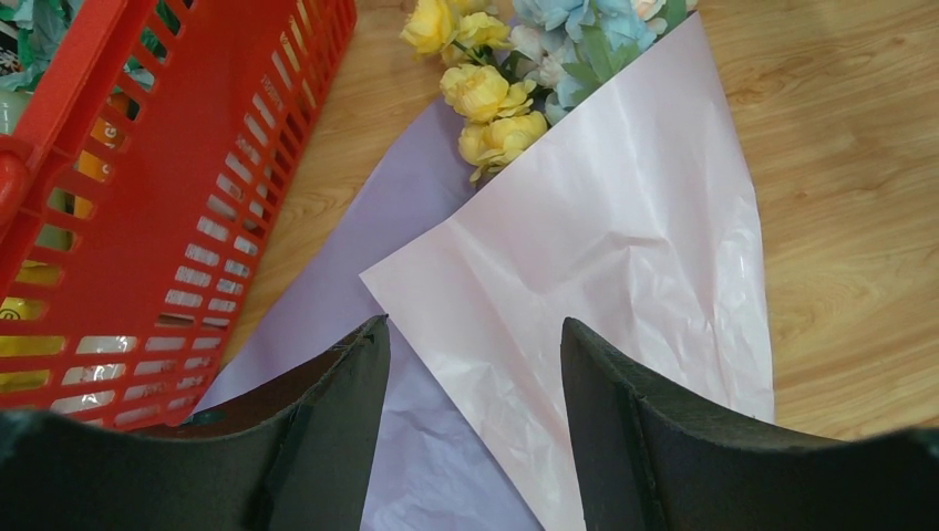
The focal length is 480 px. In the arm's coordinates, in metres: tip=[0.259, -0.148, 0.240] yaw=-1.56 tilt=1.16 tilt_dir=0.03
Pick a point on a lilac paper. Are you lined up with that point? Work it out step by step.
Lilac paper: at (441, 489)
Spot straight below the gripper: (487, 371)
Error right in the image ≈ -0.032 m
Error up in the image ≈ -0.083 m
Image right, in the arm's axes = (cos(yaw), sin(yaw)) = (cos(-1.56), sin(-1.56)) = (0.011, -1.000)
Image up, in the arm's axes = (-sin(yaw), cos(yaw)) = (1.000, 0.011)
Move = error right × image right + error up × image up = -0.032 × (0.011, -1.000) + (-0.083) × (1.000, 0.011) = (-0.083, 0.031) m
Target = tip + move = (0.259, -0.148) + (-0.083, 0.031) = (0.176, -0.117) m
Distance to move = √((-0.083)² + 0.031²) = 0.089 m
Lined up (within 0.02 m)? 0.089 ≥ 0.02, so no
